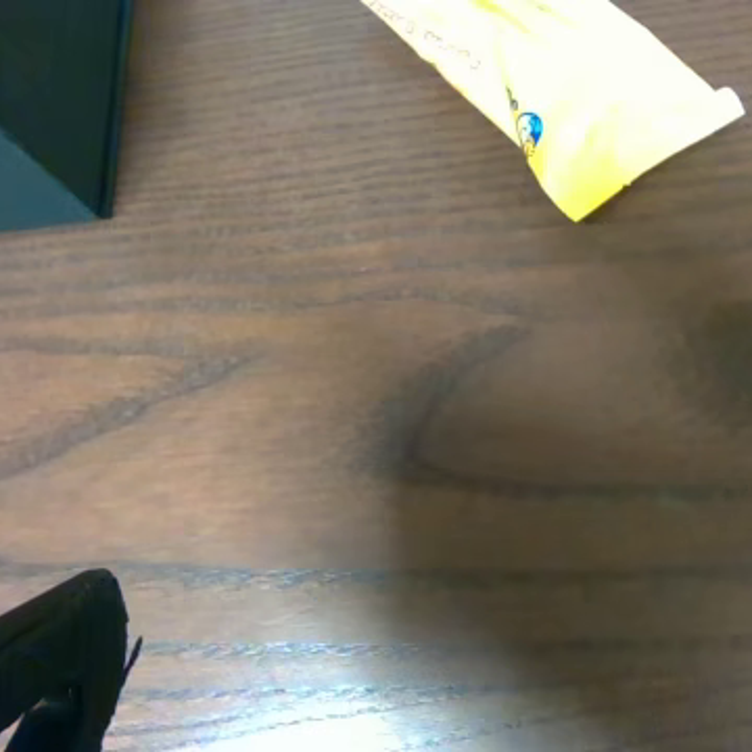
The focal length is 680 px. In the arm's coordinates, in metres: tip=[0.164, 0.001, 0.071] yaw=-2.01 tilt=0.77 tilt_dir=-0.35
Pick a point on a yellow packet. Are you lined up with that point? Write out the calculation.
Yellow packet: at (565, 72)
Where the gripper would land if it went straight down: (473, 616)
Offset right in the picture: about 0.029 m
Offset up in the picture: about 0.143 m
Picture right, in the arm's axes = (cos(yaw), sin(yaw)) = (cos(-2.01), sin(-2.01)) = (-0.425, -0.905)
Picture up, in the arm's axes = (-sin(yaw), cos(yaw)) = (0.905, -0.425)
Move = offset right * picture right + offset up * picture up = 0.029 * (-0.425, -0.905) + 0.143 * (0.905, -0.425) = (0.117, -0.087) m
New position = tip + move = (0.164, 0.001) + (0.117, -0.087) = (0.281, -0.086) m
Distance to move = sqrt(0.117^2 + (-0.087)^2) = 0.146 m
Lined up (within 0.02 m)? 0.146 >= 0.02, so no
